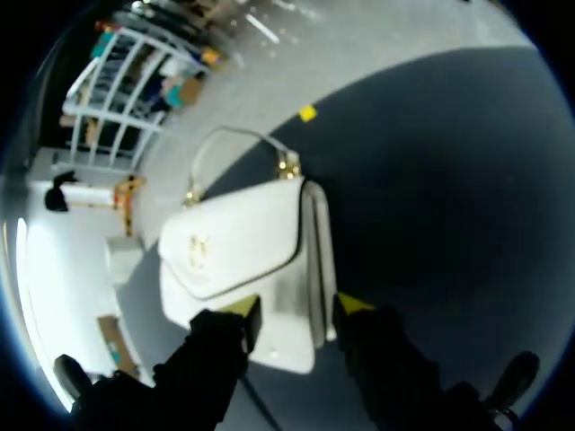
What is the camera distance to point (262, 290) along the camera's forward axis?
0.373 feet

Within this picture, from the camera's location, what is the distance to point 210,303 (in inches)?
5.34

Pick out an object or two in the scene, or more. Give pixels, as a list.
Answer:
- thin handle (235, 131)

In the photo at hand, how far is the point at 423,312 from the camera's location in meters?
0.115

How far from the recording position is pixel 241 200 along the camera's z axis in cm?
13.1

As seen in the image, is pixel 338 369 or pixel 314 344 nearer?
pixel 314 344

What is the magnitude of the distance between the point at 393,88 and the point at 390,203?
0.366 feet

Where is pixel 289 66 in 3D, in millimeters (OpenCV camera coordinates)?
(-50, -1262, 1165)

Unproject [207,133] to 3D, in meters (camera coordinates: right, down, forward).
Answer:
(-0.800, -0.819, 1.475)

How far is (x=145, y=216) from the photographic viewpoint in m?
2.076

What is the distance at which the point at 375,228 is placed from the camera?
0.454 feet

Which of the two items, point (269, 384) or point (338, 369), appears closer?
point (338, 369)

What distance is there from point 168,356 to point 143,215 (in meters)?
2.638

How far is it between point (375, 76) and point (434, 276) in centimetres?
18.7

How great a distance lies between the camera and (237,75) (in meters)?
1.397

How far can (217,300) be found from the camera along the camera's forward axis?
132 mm

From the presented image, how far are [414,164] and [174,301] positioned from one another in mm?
260
